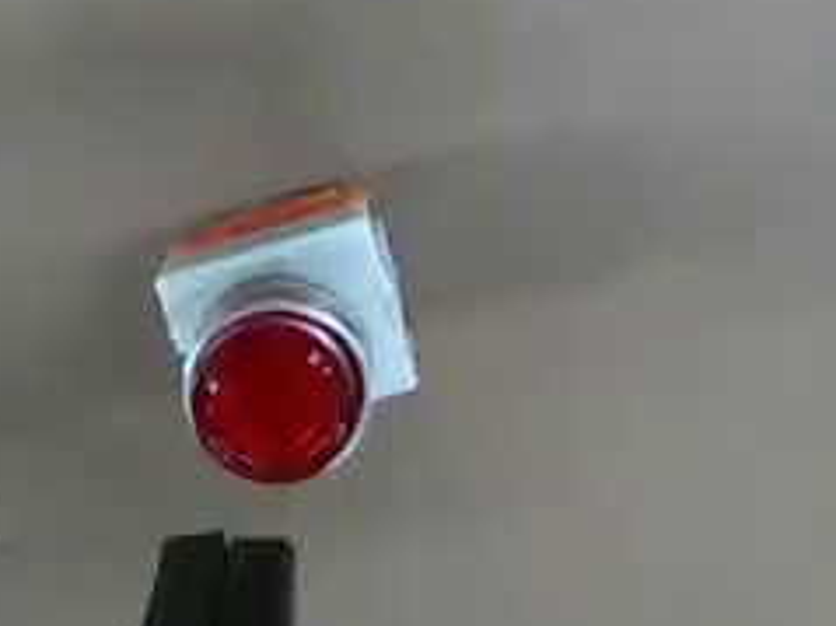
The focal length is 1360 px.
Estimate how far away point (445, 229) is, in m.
0.263
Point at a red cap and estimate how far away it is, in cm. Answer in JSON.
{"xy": [281, 403], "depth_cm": 18.9}
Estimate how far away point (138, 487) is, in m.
0.274
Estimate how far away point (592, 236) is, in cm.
26.3
